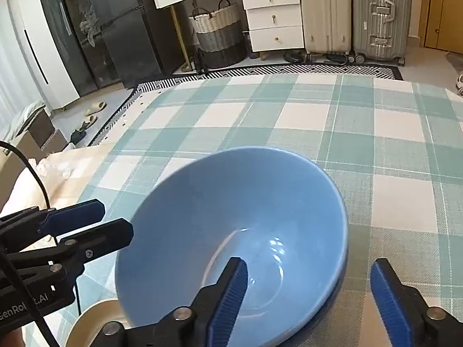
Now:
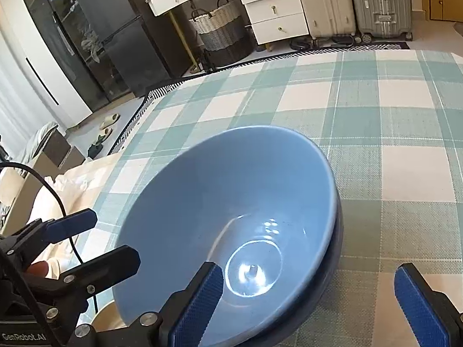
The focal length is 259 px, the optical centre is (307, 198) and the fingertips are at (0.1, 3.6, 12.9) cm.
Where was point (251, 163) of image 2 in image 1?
[257, 182]
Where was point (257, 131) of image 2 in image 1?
[264, 152]
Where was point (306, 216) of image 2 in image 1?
[306, 238]
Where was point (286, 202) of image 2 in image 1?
[288, 223]
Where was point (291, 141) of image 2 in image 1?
[298, 165]
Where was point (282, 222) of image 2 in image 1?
[284, 242]
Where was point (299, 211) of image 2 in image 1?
[300, 232]
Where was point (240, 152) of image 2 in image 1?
[247, 170]
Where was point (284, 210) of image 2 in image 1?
[285, 229]
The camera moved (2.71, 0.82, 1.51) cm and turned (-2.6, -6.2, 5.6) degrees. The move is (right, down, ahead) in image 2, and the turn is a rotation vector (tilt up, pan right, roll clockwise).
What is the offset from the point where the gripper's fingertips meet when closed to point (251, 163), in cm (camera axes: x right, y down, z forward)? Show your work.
Same point in image 1: (257, 182)
Lens distortion: small
Without the rotation = (257, 182) rotated by (2.6, 6.2, -5.6) degrees = (284, 174)
Shift in x = 284 - 251 = 33 px
Pixels from centre = 284 - 307 = -23 px
Depth = (focal length * move right - pixels from centre * move ahead) / shift = (259 * 2.71 - (-23) * 1.51) / 33 = (701.89 - (-34.73)) / 33 = 736.62 / 33 = 22.3 cm
Right of the camera = (x - centre x) * depth / focal length = (251 - 307) * 22.3 / 259 = -4.8 cm
Down from the camera = (y - centre y) * depth / focal length = (163 - 198) * 22.3 / 259 = -3.0 cm
From the fingertips = (right, down, depth) - fingertips = (-4.8, -3.0, 22.3) - (0.1, 3.6, 12.9) = (-4.9, -6.6, 9.4) cm
Between the fingers? no
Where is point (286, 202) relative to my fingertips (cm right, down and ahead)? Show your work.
Same point in image 1: (288, 223)
Lens distortion: small
Without the rotation = (288, 223) rotated by (2.6, 6.2, -5.6) degrees = (318, 212)
Shift in x = 318 - 286 = 32 px
Pixels from centre = 318 - 307 = 11 px
Depth = (focal length * move right - pixels from centre * move ahead) / shift = (259 * 2.71 - 11 * 1.51) / 32 = (701.89 - 16.61) / 32 = 685.28 / 32 = 21.4 cm
Right of the camera = (x - centre x) * depth / focal length = (286 - 307) * 21.4 / 259 = -1.7 cm
Down from the camera = (y - centre y) * depth / focal length = (202 - 198) * 21.4 / 259 = 0.3 cm
From the fingertips = (right, down, depth) - fingertips = (-1.7, 0.3, 21.4) - (0.1, 3.6, 12.9) = (-1.8, -3.3, 8.5) cm
Between the fingers? no
